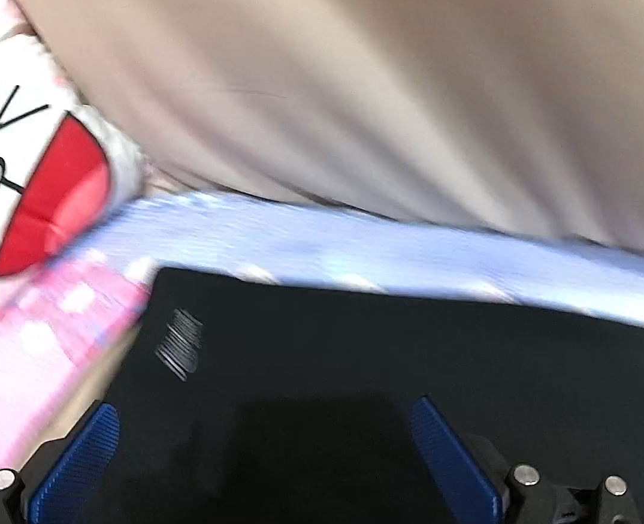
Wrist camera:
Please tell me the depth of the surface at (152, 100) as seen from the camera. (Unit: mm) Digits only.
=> 290
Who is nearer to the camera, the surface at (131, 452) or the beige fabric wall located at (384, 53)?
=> surface at (131, 452)
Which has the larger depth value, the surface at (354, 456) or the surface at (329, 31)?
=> surface at (329, 31)
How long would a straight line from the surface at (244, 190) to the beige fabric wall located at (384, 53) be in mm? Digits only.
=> 210
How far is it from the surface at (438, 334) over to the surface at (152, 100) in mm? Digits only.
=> 306
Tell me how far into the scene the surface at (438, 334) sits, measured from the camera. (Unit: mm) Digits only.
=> 223
